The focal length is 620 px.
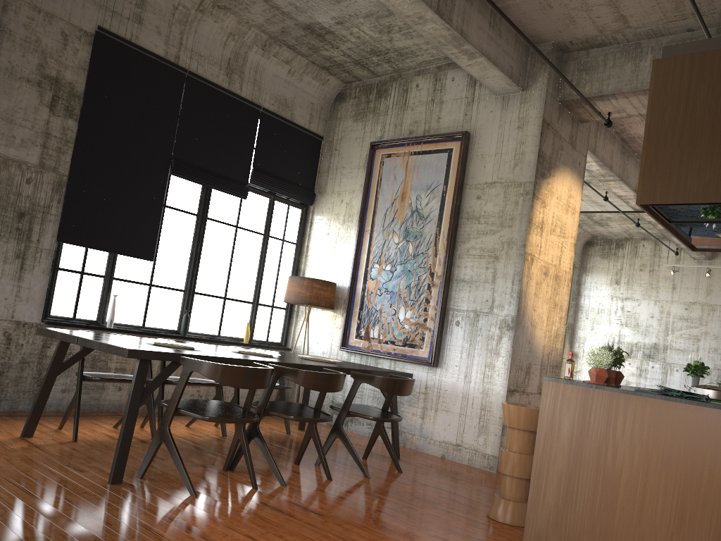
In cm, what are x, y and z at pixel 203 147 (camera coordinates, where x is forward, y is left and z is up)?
(833, 210, 191)

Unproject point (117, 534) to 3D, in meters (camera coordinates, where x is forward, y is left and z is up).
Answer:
(3.63, 1.42, -1.42)

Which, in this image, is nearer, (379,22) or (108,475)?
(108,475)

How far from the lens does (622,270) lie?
17.7 m

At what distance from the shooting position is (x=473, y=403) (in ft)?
25.1

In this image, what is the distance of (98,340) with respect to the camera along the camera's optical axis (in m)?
5.03

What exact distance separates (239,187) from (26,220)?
9.49 feet

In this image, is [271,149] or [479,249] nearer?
[479,249]

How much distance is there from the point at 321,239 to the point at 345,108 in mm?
2110

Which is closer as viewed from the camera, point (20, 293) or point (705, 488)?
point (705, 488)

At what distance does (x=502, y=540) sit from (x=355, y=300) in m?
4.84

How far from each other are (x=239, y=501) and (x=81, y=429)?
8.41 ft

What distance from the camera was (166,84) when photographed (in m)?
7.86

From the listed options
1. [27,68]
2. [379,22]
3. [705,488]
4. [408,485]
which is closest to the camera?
[705,488]

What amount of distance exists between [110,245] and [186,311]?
1.34 m

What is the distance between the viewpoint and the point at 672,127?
13.7ft

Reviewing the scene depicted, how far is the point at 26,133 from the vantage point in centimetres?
663

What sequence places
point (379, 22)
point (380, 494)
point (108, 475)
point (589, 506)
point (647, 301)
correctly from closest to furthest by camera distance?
point (589, 506) → point (108, 475) → point (380, 494) → point (379, 22) → point (647, 301)

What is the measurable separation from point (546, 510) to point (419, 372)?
402 centimetres

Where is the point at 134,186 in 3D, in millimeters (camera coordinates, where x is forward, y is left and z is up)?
(7618, 2763, 1273)

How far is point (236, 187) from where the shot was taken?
8729 mm

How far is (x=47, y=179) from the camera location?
683 cm

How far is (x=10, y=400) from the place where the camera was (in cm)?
669
